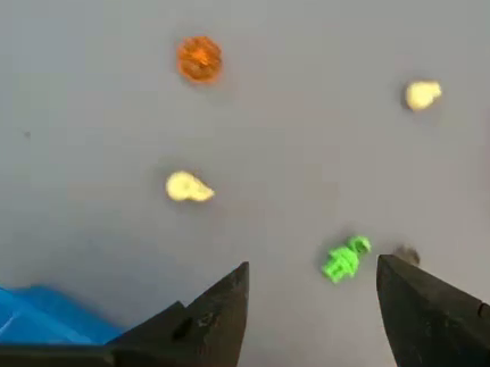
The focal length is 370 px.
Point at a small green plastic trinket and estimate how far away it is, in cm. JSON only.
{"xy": [341, 260], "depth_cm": 23.3}
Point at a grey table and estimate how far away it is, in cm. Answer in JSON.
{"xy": [51, 102], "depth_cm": 18.1}
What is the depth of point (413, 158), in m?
0.25
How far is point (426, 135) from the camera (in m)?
0.26
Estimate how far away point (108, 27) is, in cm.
18.4
